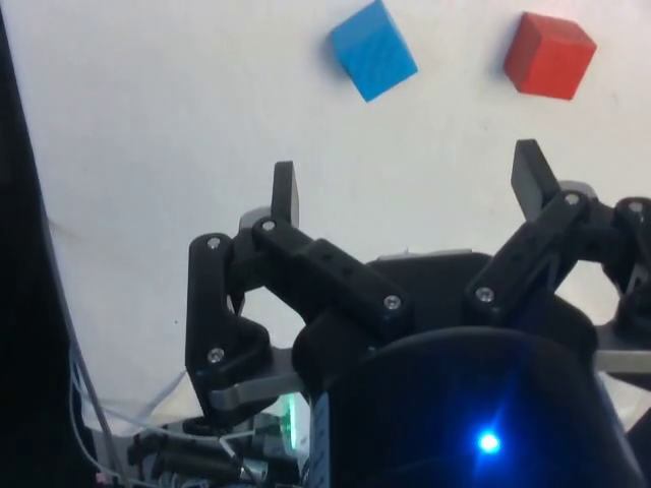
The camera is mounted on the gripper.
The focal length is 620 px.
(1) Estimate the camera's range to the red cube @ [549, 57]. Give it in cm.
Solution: Around 50.2 cm
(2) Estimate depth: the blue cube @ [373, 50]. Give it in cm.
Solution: Around 48.4 cm
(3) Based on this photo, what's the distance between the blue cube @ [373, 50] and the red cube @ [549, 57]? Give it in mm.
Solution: Around 144 mm
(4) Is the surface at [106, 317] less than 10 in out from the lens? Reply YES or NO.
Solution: NO
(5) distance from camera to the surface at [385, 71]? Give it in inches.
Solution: Around 19.5 in
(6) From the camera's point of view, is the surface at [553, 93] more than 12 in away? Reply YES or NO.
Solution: YES
